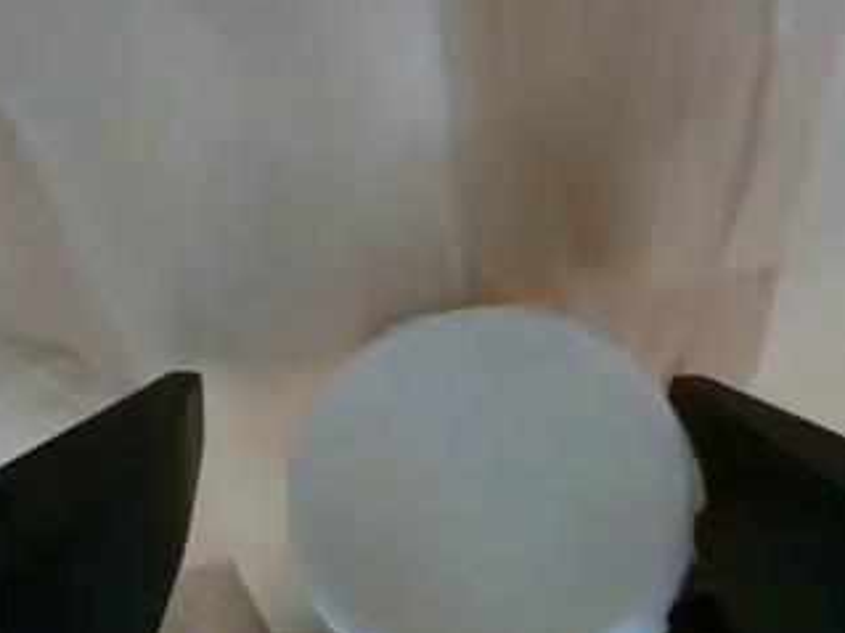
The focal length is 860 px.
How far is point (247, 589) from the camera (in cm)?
15.2
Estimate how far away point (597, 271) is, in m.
0.111
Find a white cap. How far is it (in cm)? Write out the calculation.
Pixel: (494, 475)
Edges: (290, 520), (692, 520)
Size in the image = 692 - 290 = 402 px
Real size ≈ 4.0 cm
Distance from the camera = focal length * real size / size in the image = 860 * 4.0 / 402 = 8.6 cm
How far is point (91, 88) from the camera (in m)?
0.084
